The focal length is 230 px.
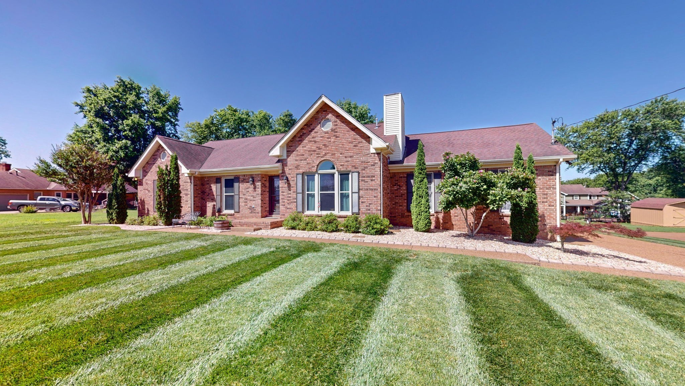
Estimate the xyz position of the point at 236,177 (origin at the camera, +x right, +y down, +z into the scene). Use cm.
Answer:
(-633, -93, 1380)

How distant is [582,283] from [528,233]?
4.52m

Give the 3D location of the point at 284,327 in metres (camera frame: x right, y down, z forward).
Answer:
(-0.79, 1.83, 3.15)

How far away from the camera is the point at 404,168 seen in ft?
39.1

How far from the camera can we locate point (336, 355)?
2.64 m

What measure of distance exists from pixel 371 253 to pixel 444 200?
430cm

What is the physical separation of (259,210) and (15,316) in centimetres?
974

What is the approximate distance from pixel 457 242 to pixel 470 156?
383cm

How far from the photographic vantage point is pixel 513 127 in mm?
13406

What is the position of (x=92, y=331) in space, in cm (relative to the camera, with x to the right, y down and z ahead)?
(-320, 177, 296)

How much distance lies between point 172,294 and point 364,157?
8.69 meters

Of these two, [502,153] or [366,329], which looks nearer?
[366,329]

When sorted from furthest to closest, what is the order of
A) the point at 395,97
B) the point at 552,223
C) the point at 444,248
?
the point at 395,97 > the point at 552,223 > the point at 444,248

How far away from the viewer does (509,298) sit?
4.16 m

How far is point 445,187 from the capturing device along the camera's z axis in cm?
931

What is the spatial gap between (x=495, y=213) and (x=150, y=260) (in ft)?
43.1

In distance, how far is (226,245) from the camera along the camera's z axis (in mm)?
7824

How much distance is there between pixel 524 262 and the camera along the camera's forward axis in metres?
6.48

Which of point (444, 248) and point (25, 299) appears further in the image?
point (444, 248)

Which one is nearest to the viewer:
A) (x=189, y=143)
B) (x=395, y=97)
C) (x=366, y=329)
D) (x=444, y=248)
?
(x=366, y=329)

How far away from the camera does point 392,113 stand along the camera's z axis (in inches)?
507

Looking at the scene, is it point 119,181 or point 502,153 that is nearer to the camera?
point 502,153

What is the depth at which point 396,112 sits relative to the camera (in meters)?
12.8
